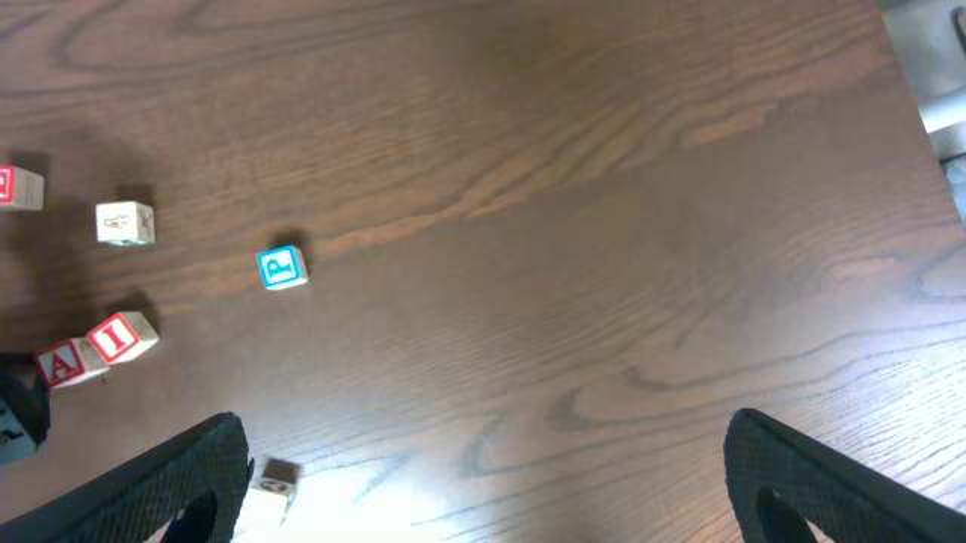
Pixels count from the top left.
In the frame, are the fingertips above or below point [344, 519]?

The fingertips appear above point [344, 519] in the frame.

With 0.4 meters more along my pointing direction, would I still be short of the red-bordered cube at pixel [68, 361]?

no

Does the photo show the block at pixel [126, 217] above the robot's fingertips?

Yes.

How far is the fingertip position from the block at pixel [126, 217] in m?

Estimated at 0.417 meters.

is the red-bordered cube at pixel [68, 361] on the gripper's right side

no

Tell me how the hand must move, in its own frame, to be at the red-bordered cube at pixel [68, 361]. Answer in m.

The gripper should go 0.320 meters to the left, 0.150 meters down and 0.239 meters forward.

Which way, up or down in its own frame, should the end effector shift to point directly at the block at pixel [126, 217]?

In the end effector's frame, pointing straight at the block at pixel [126, 217] requires the gripper to move down.

